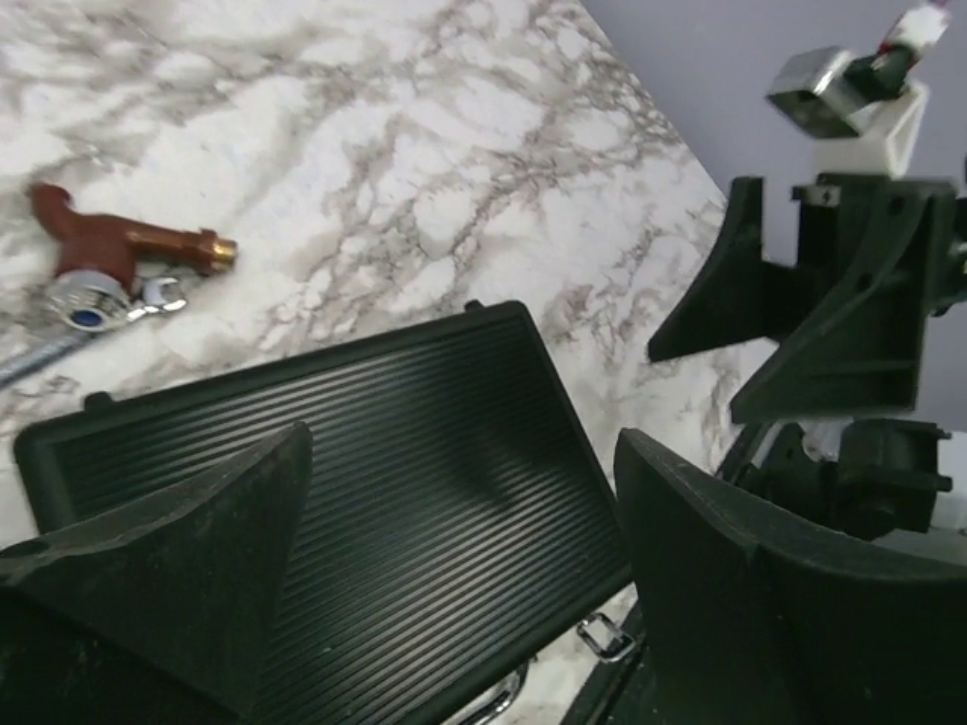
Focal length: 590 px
Find the distance between the brown tap @ (x=121, y=248) and the camera. Give it in cm. -> 32.2 cm.
How far is it, along the gripper's heading, from the fingertips to the latch @ (x=603, y=641) in cm? -> 4.2 cm.
Align with the brown tap @ (x=121, y=248): left or right? -> Left.
In this wrist-cam shot, is the latch @ (x=603, y=641) on the left or the right side of the fingers? -> Right.
